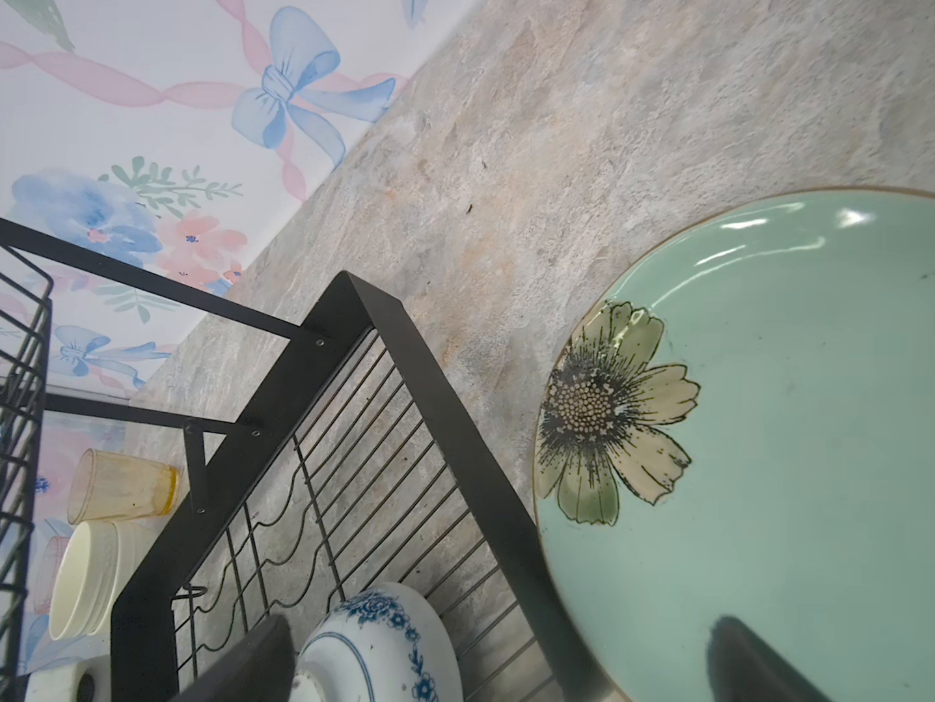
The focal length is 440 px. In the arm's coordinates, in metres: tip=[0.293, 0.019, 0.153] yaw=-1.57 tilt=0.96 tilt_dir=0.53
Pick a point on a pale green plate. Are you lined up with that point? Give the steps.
Pale green plate: at (890, 474)
Going straight down, the gripper lands at: (662, 591)
Offset right in the picture ≈ 0.084 m
Offset up in the picture ≈ 0.040 m
Picture right, in the arm's axes = (cos(yaw), sin(yaw)) = (cos(-1.57), sin(-1.57)) = (0.001, -1.000)
Picture up, in the arm's axes = (-sin(yaw), cos(yaw)) = (1.000, 0.001)
Move = offset right * picture right + offset up * picture up = 0.084 * (0.001, -1.000) + 0.040 * (1.000, 0.001) = (0.040, -0.084) m
New position = tip + move = (0.293, 0.019) + (0.040, -0.084) = (0.333, -0.065) m
Length of the move = sqrt(0.040^2 + (-0.084)^2) = 0.093 m
Lined up (within 0.02 m)? 0.093 >= 0.02, so no
